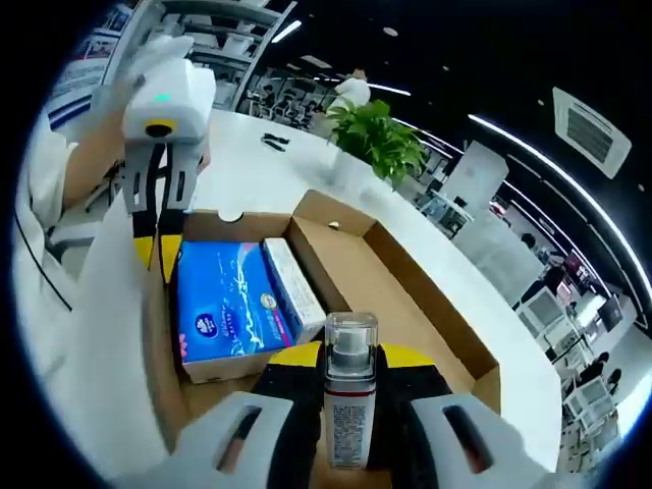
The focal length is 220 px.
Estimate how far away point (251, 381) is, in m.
0.162
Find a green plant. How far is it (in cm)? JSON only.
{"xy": [365, 131], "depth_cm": 56.8}
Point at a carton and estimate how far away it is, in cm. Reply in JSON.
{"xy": [357, 269], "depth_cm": 25.3}
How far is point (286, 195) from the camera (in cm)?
50.9
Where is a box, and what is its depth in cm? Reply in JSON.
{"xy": [304, 315], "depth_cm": 18.2}
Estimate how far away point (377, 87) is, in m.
4.147
